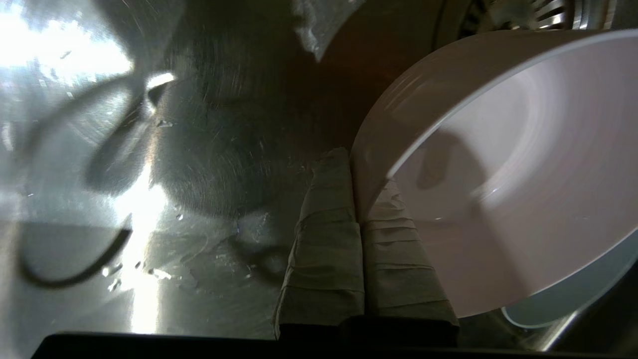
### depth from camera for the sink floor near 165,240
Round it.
It's roughly 0.16m from the lens.

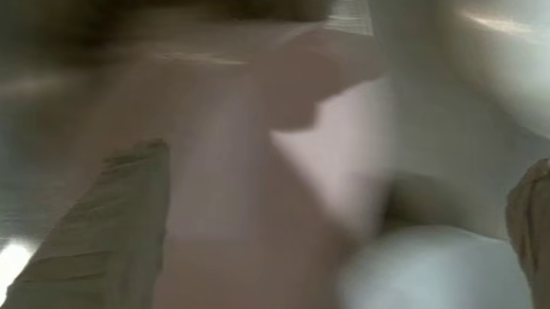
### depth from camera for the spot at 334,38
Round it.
It's roughly 0.24m from the lens.

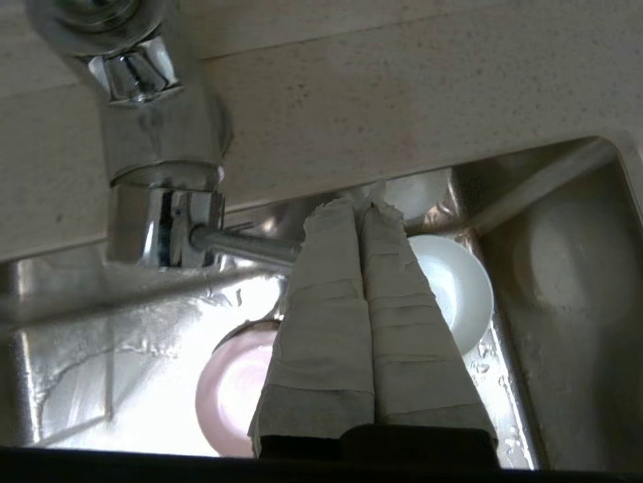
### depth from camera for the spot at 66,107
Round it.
It's roughly 0.22m from the lens.

